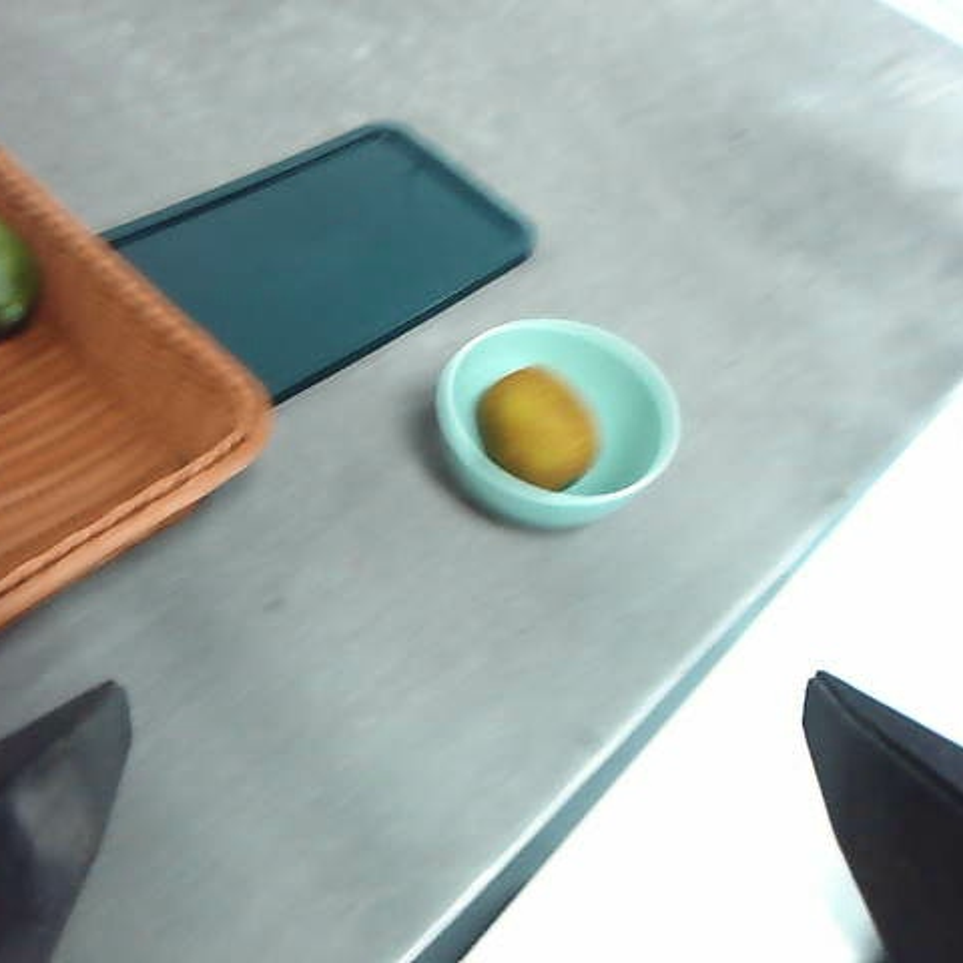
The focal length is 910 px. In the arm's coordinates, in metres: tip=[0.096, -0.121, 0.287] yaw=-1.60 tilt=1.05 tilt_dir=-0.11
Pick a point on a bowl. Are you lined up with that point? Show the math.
Bowl: at (622, 364)
Going straight down, the gripper lands: below the picture
Gap right in the picture ≈ 0.112 m
Gap up in the picture ≈ 0.308 m
Picture right, in the arm's axes = (cos(yaw), sin(yaw)) = (cos(-1.60), sin(-1.60)) = (-0.029, -1.000)
Picture up, in the arm's axes = (-sin(yaw), cos(yaw)) = (1.000, -0.029)
Move = gap right × picture right + gap up × picture up = 0.112 × (-0.029, -1.000) + 0.308 × (1.000, -0.029) = (0.305, -0.121) m
Goal = tip + move = (0.096, -0.121) + (0.305, -0.121) = (0.401, -0.242) m
Distance to move = √(0.305² + (-0.121)²) = 0.328 m
Lined up (within 0.02 m)? 0.328 ≥ 0.02, so no
